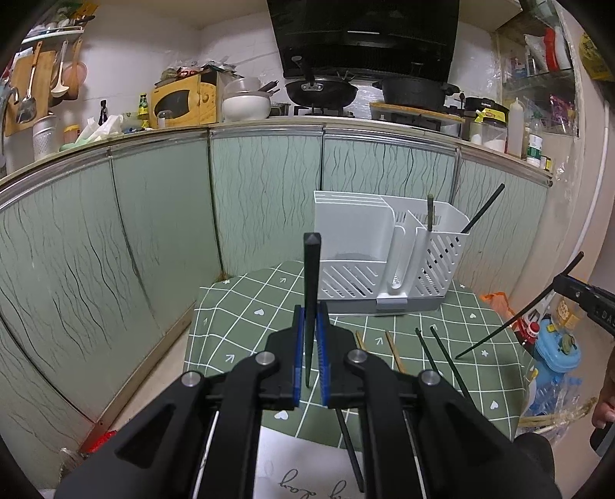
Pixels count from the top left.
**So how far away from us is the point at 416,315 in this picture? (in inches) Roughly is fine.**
15

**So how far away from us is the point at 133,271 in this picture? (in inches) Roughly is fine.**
22

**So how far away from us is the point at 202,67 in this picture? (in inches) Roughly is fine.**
31

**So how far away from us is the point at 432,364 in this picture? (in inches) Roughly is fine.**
11

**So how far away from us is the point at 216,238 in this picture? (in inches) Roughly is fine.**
40

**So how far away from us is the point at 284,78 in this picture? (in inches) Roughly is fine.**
43

